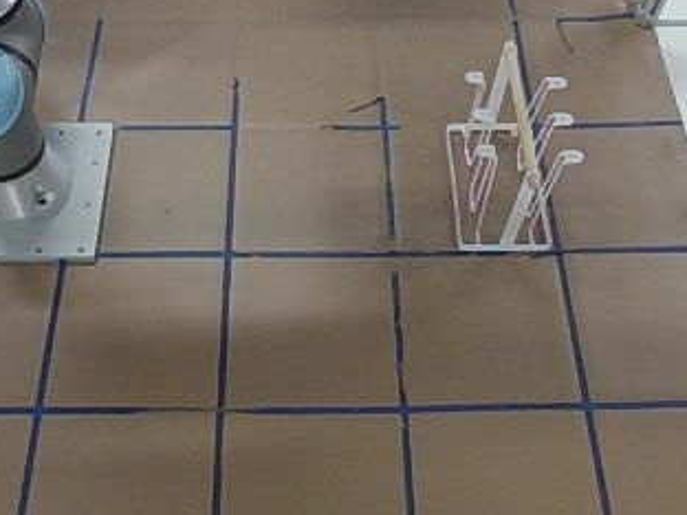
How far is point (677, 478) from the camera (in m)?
1.009
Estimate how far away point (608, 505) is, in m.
0.995
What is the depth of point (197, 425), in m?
1.051
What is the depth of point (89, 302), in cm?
114.2
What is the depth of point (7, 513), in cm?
99.7
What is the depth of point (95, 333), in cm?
111.8
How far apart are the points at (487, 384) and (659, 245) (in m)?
0.347
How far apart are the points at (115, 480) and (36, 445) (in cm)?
11.6
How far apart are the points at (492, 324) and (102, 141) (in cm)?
65.4
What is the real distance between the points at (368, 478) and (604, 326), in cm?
39.2
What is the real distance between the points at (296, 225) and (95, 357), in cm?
34.4
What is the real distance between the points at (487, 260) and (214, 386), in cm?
42.9
